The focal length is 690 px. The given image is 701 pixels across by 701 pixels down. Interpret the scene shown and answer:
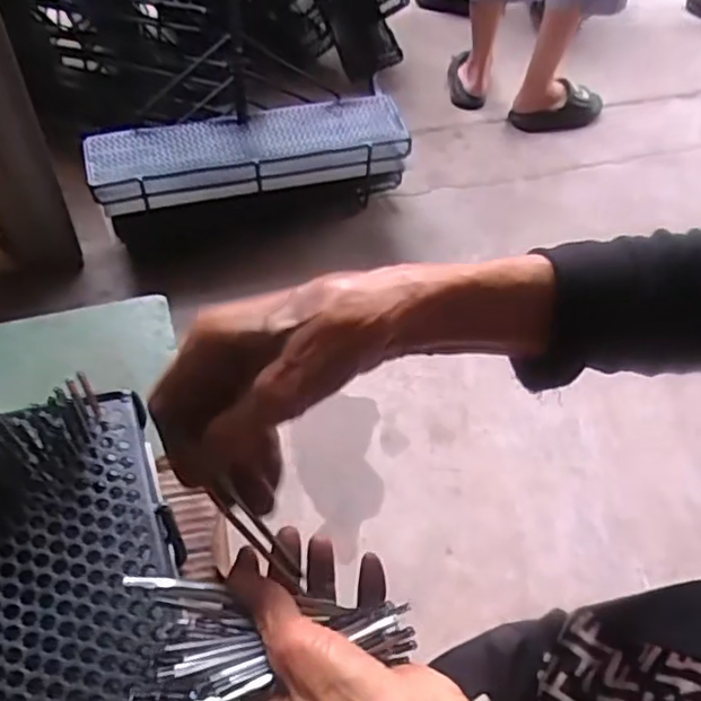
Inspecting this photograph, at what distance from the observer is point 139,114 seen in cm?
171.6

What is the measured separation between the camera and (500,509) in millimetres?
1169

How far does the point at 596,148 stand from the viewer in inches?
75.55

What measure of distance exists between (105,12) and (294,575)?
5.368 feet

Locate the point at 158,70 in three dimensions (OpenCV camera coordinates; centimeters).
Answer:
(-44.7, -64.2, 165.5)

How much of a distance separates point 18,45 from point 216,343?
168.1cm

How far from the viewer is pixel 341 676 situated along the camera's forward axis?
264 mm

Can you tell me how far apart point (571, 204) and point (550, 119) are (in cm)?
24.5

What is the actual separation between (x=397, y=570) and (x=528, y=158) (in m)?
1.206

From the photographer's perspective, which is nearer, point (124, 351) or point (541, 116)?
point (124, 351)

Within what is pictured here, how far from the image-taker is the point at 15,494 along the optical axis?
1.246ft

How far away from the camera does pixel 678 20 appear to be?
2.517 m

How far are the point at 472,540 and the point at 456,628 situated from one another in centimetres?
15.1

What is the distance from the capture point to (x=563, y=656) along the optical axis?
402 mm

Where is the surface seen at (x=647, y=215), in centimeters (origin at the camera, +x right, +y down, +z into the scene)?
(84.4, -37.5, 201.5)

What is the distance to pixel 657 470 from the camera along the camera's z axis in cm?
118.5

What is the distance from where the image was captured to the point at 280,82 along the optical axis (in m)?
1.565

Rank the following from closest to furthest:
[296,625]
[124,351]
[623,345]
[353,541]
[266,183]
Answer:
[296,625], [623,345], [124,351], [353,541], [266,183]

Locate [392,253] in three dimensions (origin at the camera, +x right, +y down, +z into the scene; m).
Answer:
(0.107, -0.242, 1.800)

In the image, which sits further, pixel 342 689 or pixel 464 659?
pixel 464 659

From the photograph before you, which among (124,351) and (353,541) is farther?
(353,541)

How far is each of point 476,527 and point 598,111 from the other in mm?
1361

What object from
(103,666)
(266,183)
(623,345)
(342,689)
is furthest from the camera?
(266,183)
